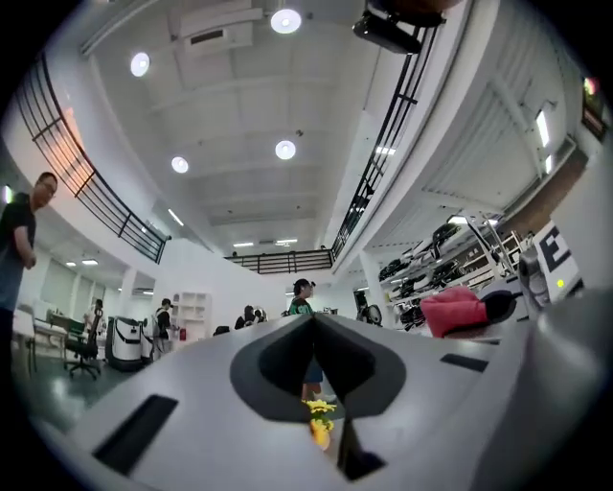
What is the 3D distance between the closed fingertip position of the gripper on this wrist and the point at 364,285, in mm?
6272

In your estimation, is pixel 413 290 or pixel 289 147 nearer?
pixel 413 290

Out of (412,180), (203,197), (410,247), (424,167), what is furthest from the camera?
(203,197)

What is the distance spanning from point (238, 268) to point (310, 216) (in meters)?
4.18

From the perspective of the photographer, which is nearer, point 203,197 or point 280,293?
point 280,293

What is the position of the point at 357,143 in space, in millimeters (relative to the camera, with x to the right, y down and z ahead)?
(1246, -2618, 3202)

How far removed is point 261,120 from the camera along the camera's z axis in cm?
306.9

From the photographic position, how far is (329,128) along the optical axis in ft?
11.57

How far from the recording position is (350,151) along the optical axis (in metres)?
3.39

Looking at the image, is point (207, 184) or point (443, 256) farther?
point (207, 184)

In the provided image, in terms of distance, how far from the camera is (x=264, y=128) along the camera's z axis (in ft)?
10.74

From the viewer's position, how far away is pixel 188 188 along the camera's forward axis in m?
4.09

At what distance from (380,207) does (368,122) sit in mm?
2386

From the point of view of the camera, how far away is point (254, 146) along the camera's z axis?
3.68 meters

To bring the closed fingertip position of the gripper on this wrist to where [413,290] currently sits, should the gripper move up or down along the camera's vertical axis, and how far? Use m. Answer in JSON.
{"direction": "down", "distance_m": 0.607}

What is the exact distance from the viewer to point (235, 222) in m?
6.04

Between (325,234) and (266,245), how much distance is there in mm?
2934

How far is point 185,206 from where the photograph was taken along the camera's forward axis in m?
4.12

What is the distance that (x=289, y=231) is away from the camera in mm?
6991

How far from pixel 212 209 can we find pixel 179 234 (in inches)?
64.79

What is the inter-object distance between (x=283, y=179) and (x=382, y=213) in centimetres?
385.6

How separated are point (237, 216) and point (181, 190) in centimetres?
243.9

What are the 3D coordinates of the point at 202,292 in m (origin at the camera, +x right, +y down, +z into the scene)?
(-2.537, 1.155, 2.880)

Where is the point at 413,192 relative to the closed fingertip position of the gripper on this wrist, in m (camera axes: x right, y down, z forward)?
(1.416, -0.770, 1.567)

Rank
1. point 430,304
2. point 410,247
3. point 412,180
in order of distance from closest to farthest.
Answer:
point 430,304, point 412,180, point 410,247

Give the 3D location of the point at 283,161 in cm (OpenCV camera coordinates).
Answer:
(-83.3, -269.8, 430.1)

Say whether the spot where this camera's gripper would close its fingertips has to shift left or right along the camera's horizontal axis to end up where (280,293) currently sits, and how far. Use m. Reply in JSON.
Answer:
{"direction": "left", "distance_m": 0.729}
